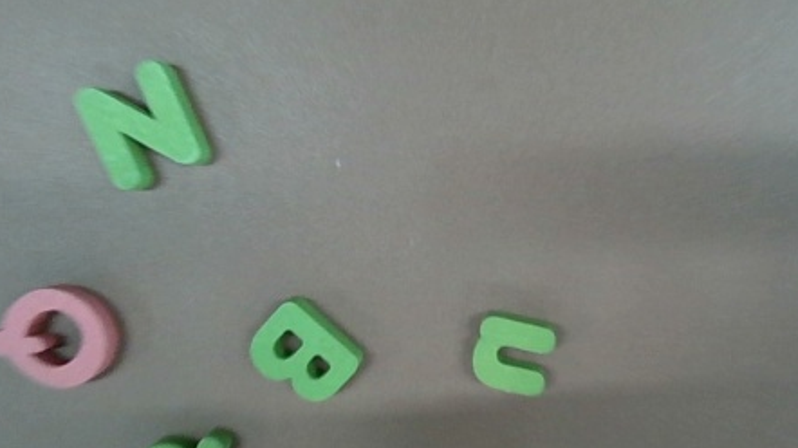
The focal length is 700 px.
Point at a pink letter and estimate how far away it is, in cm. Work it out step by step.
Pixel: (55, 335)
Edge pixels: (11, 304), (111, 366)
Span in pixels = sqrt((111 - 11)**2 + (366 - 304)**2) = 118 px
Real span ~ 3.5 cm
Depth = focal length * real span / span in pixels = 700 * 3.5 / 118 = 20.8 cm
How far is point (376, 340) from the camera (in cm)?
22.8
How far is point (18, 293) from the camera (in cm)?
22.4
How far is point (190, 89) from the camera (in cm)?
21.2
